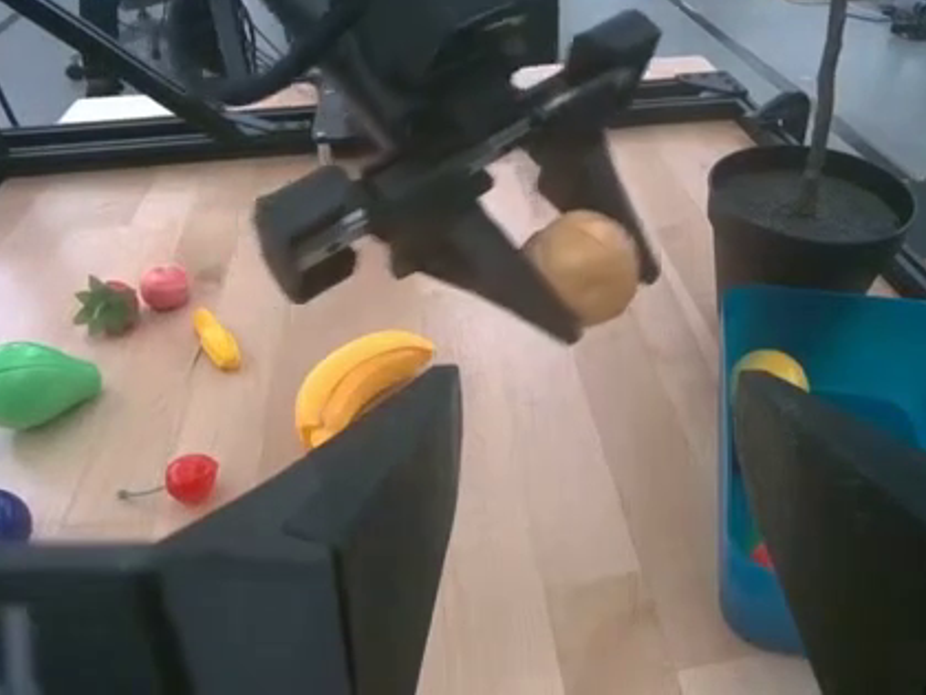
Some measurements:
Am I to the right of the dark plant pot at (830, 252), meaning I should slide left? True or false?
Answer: false
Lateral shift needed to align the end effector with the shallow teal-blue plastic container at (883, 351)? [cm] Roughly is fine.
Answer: 19 cm right
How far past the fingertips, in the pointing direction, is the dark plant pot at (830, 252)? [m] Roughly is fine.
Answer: 0.28 m
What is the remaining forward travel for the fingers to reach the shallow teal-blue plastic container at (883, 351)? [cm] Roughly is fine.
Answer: 28 cm
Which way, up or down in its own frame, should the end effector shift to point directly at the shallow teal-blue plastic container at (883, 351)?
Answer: down
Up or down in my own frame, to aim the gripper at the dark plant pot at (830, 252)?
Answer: down
